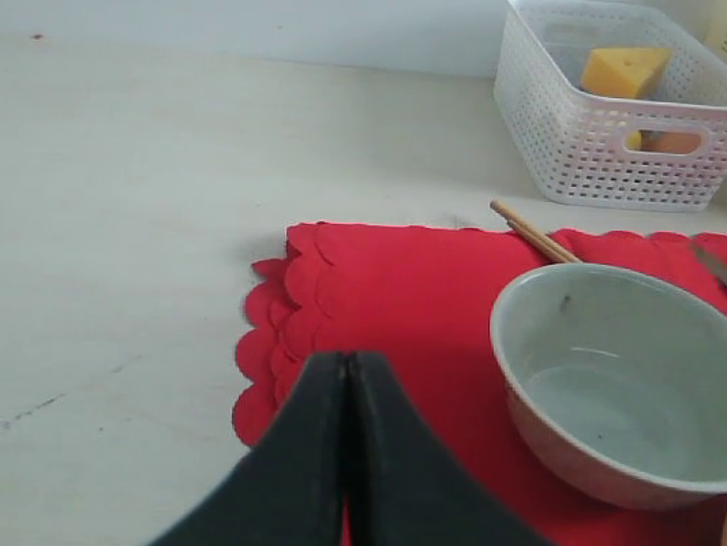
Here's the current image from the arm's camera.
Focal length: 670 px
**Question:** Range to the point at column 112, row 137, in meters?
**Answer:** About 0.500 m from the camera.

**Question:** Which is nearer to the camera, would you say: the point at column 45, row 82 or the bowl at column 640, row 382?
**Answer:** The bowl at column 640, row 382 is nearer.

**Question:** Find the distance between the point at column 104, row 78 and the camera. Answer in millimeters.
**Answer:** 573 mm or so.

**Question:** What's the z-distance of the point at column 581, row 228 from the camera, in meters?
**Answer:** 0.482 m.

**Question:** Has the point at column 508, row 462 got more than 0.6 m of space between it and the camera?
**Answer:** no

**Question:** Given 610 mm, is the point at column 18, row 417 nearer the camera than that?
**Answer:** yes

